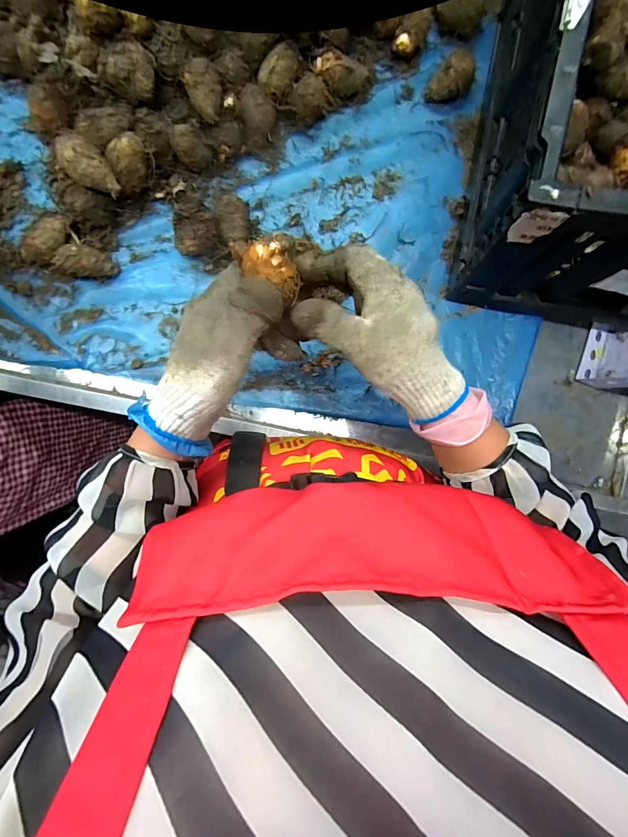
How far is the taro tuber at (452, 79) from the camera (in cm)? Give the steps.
Opposite edges: (469, 51), (430, 103)
Real size ≈ 7.7 cm
Apparent size = √((469 - 430)² + (103 - 51)²) = 65 px
Focal length ≈ 380 px
Distance = focal length × real size / apparent size = 380 × 7.7 / 65 = 45.0 cm
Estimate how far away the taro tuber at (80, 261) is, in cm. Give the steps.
Opposite edges: (52, 256), (119, 271)
Real size ≈ 7.8 cm
Apparent size = √((119 - 52)² + (271 - 256)²) = 69 px
Distance = focal length × real size / apparent size = 380 × 7.8 / 69 = 43.0 cm
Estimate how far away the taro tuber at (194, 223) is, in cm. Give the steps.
Opposite edges: (194, 197), (194, 258)
Real size ≈ 6.9 cm
Apparent size = 258 - 197 = 61 px
Distance = focal length × real size / apparent size = 380 × 6.9 / 61 = 43.0 cm
